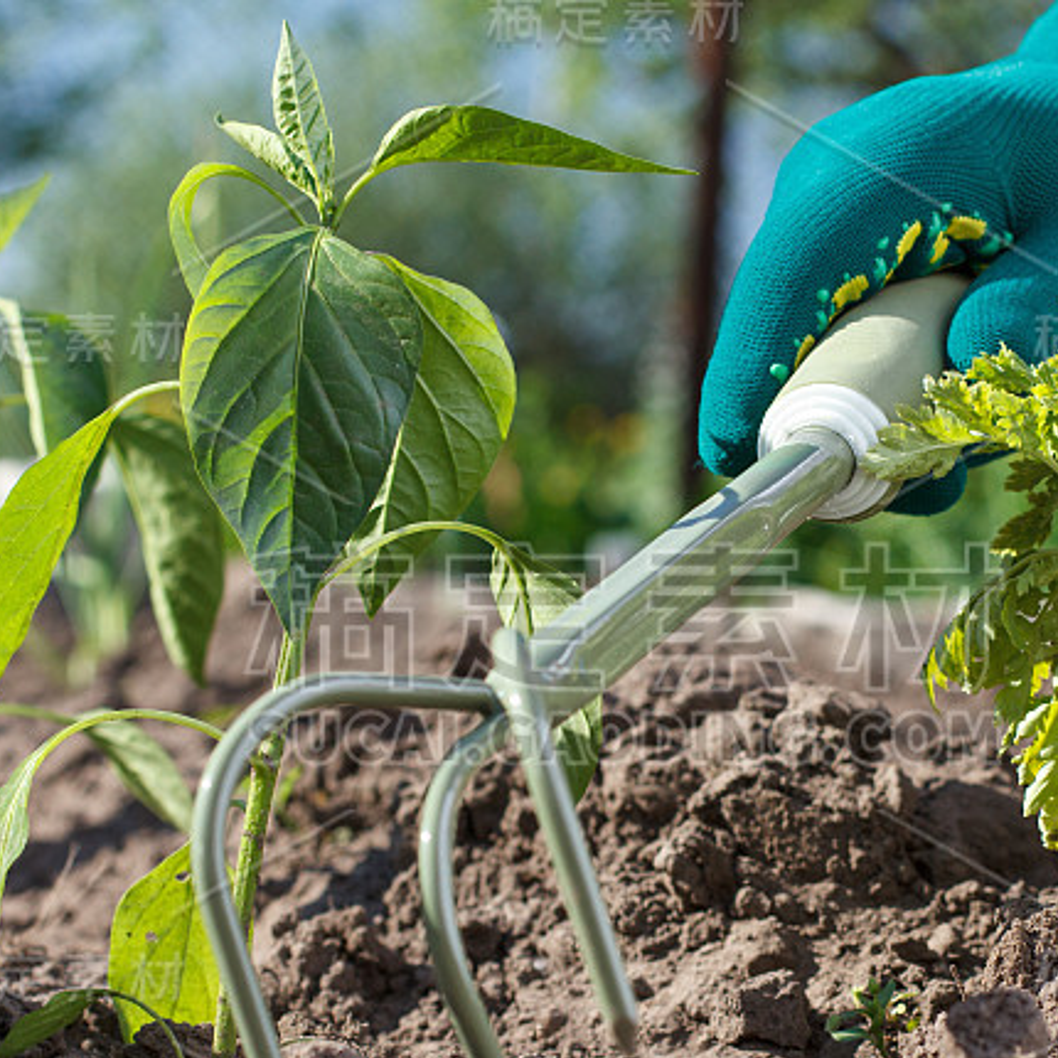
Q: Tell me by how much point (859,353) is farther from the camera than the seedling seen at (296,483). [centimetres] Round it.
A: 7 centimetres
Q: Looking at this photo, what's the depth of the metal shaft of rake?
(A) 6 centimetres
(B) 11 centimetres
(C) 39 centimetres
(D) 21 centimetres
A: C
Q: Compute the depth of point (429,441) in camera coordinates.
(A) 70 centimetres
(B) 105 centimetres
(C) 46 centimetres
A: C
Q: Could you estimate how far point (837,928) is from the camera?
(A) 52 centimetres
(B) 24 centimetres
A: A
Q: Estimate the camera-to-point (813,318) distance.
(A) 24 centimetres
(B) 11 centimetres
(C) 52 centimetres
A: C
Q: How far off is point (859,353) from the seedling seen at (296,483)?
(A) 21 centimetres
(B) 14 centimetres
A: B
